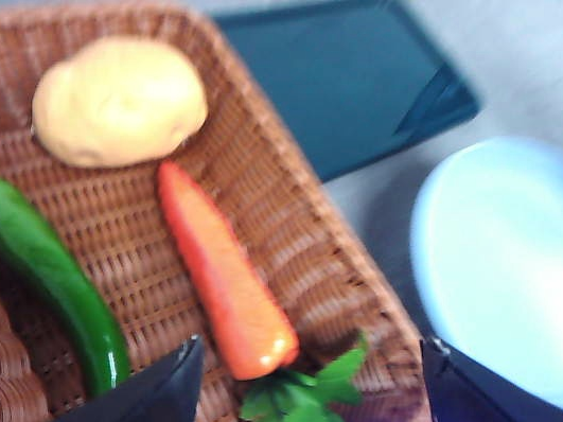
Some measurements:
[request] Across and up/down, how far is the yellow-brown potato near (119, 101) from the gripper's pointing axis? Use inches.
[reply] Left 3.9 inches; up 2.3 inches.
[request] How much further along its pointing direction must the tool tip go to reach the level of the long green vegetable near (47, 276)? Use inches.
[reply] 3.6 inches.
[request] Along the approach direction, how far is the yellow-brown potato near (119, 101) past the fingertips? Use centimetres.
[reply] 14.3 centimetres.
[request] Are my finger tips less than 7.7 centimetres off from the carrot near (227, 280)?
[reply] No.
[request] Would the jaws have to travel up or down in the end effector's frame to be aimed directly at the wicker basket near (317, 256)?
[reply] Down.
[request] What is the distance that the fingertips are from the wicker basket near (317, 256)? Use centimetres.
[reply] 14.3 centimetres.
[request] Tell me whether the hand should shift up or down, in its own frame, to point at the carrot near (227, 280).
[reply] Down.
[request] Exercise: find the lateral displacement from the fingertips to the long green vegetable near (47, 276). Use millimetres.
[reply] Left 124 millimetres.
